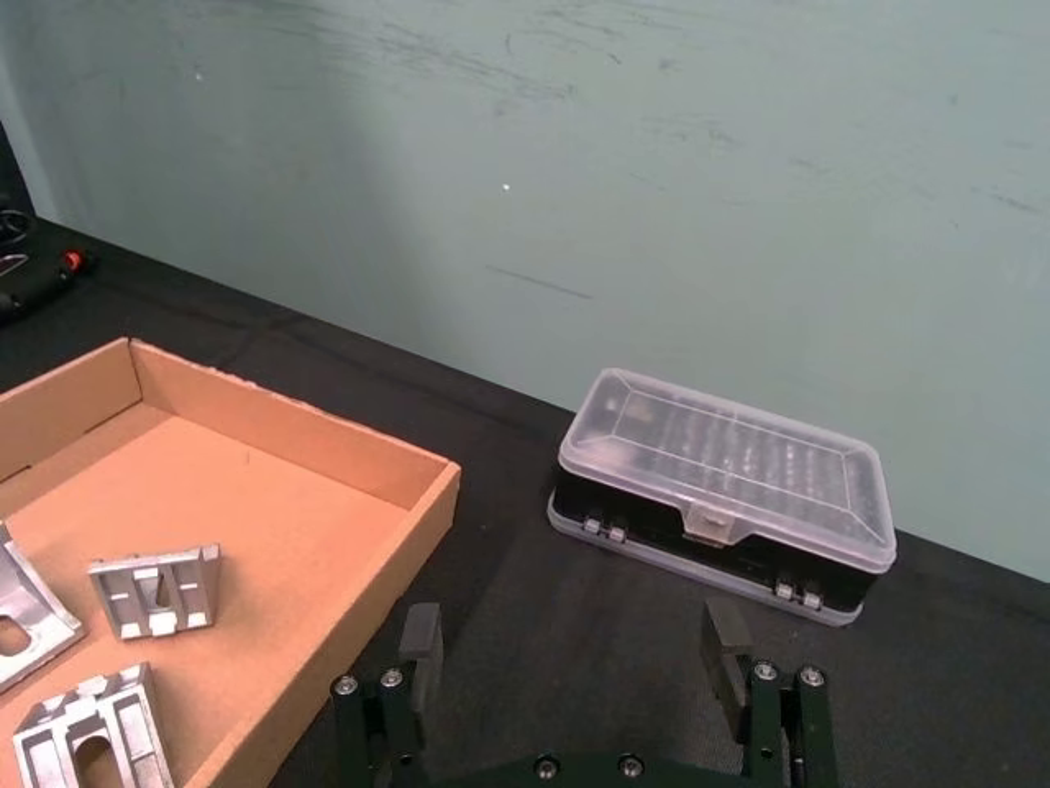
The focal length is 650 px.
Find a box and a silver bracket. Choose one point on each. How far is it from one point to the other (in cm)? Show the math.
Box: at (760, 504), depth ≈ 29.6 cm
Silver bracket: at (155, 595), depth ≈ 23.5 cm
Offset in the image plane ≈ 24.5 cm
Depth offset = 29.6 − 23.5 = 6.1 cm
Straight-line distance = √(offset in the image plane² + depth offset²) = √(24.5² + 6.1²) = 25.2 cm
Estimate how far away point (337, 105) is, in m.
0.69
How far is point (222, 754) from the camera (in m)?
0.18
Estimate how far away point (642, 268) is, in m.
0.64
